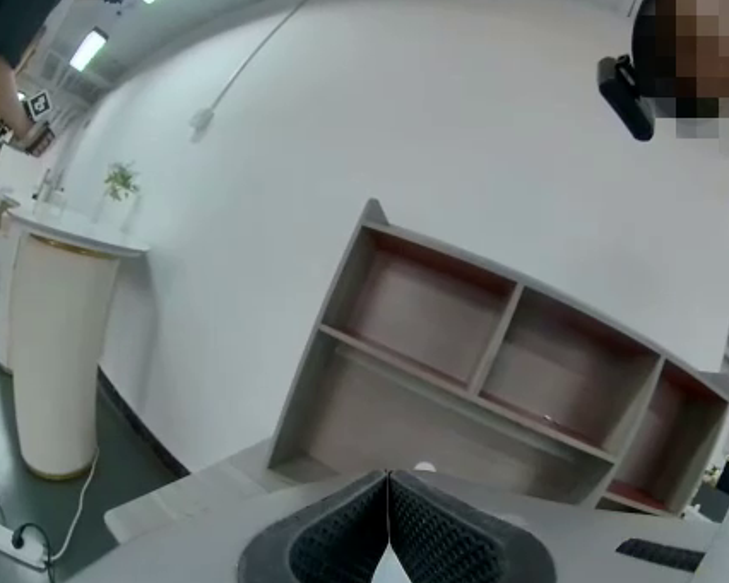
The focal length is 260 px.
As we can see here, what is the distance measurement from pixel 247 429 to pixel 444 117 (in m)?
1.046

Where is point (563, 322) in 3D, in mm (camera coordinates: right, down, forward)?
(410, 48, 448)

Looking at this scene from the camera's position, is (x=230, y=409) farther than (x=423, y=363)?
Yes

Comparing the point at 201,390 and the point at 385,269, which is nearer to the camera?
the point at 385,269

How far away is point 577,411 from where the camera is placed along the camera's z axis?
0.413 meters

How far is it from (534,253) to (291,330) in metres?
0.619

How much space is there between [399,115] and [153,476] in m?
1.453

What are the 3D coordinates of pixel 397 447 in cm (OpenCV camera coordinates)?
(7.4, 35.2, 51.3)

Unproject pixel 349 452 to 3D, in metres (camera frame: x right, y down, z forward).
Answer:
(-0.040, 0.383, 0.542)

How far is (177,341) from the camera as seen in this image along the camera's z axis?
31.05 inches

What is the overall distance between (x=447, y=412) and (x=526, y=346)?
0.225 meters

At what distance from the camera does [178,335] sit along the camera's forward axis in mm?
790

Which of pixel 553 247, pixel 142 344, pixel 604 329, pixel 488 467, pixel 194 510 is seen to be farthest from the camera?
pixel 142 344

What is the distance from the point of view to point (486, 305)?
0.521 meters

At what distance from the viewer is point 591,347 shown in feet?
1.423

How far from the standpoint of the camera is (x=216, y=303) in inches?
29.87

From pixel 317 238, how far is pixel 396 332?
327 millimetres

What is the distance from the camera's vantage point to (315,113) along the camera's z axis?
2.609ft

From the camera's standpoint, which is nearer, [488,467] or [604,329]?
[604,329]

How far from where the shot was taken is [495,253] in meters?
0.548

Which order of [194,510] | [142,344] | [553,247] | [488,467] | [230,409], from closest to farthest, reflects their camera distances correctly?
[194,510], [488,467], [553,247], [230,409], [142,344]

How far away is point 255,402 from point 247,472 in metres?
0.244

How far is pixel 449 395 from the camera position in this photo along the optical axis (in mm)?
503
